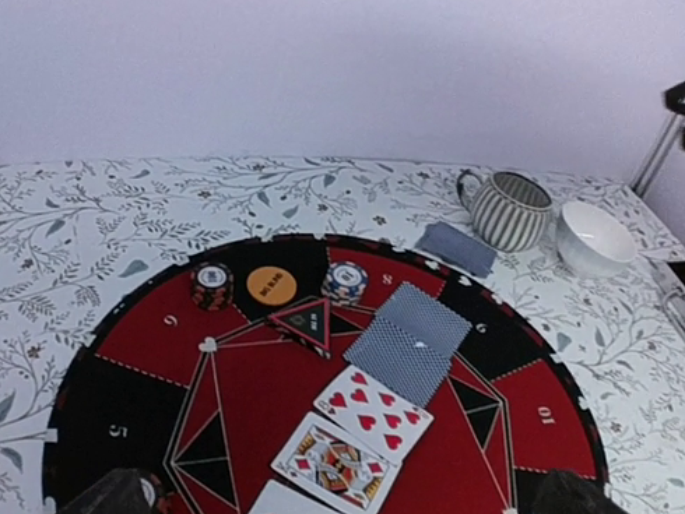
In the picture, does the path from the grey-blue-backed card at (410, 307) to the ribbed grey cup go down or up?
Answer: up
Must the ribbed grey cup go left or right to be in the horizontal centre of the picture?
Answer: left
